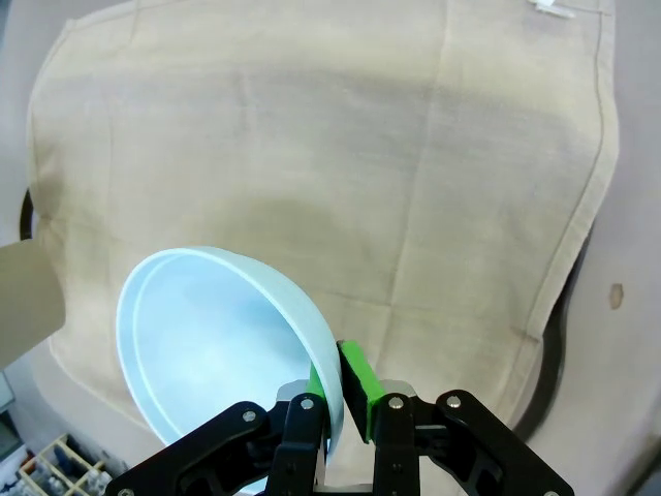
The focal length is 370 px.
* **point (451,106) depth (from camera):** 6 inches
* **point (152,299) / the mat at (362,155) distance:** 5 inches
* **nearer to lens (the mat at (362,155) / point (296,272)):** The mat at (362,155)
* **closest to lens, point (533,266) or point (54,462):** Point (533,266)
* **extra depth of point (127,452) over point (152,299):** 8 inches
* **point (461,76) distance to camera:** 6 inches
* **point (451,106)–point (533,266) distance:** 3 inches
